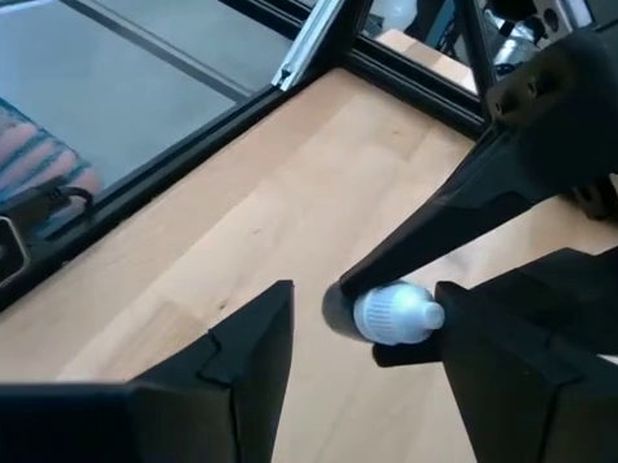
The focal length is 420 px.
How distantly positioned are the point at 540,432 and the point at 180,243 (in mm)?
263

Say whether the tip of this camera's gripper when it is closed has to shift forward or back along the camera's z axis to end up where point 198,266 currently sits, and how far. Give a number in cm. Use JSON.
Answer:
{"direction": "forward", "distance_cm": 17.6}

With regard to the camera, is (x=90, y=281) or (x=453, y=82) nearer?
(x=90, y=281)

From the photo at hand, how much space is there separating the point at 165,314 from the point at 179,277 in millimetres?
28

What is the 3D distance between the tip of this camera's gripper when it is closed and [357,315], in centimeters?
1.0

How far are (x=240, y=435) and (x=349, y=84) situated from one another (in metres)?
0.473

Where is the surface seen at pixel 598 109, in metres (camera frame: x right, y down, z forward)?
(0.061, -0.026, 0.084)

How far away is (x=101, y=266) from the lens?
267 millimetres

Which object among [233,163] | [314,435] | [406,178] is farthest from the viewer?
[406,178]

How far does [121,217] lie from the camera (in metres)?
0.295

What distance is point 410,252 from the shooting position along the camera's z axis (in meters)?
0.108

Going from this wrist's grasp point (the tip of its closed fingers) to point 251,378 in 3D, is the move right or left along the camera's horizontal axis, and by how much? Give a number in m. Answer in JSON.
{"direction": "left", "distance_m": 0.025}

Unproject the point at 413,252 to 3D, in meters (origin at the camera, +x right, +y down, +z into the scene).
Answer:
(0.027, 0.005, 0.107)

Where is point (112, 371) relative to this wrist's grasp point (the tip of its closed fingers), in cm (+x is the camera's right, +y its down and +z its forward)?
(-12.2, 5.8, 12.2)

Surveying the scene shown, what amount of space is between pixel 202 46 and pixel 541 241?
1.930m

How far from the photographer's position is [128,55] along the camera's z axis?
1.796 meters

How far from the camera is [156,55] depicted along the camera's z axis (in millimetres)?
1850

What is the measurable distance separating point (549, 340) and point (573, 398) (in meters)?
0.018

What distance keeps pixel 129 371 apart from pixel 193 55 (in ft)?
6.344

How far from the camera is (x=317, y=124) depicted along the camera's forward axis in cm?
42.0

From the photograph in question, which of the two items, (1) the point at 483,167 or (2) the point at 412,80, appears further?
(2) the point at 412,80

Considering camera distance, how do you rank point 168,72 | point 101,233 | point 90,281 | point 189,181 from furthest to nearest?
point 168,72
point 189,181
point 101,233
point 90,281

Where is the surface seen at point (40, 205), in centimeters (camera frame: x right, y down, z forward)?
(-15.1, -1.5, 24.2)

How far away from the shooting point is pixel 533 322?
0.330 feet

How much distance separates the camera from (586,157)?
0.088m

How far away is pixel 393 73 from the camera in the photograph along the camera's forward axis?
0.498 meters
